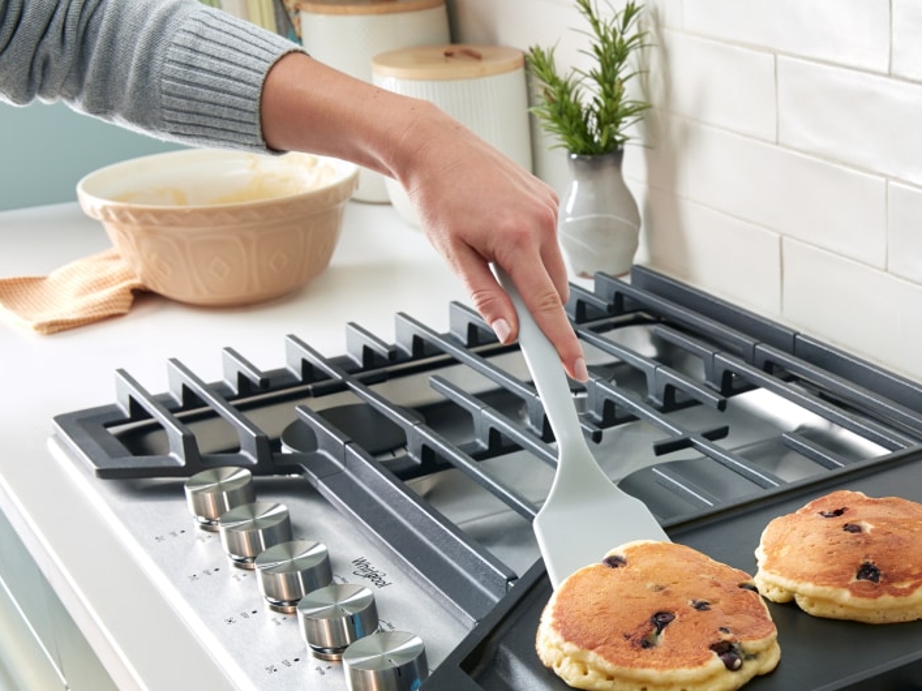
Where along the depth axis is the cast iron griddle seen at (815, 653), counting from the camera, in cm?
about 113cm

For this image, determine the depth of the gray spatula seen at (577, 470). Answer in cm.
about 126cm

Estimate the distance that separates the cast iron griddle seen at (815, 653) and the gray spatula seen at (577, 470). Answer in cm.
about 21cm

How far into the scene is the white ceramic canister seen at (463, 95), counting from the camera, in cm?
about 184cm

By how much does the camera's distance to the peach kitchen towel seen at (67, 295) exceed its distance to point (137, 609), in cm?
about 44cm

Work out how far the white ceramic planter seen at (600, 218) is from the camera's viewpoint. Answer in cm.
about 175cm

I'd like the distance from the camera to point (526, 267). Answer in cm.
about 131cm

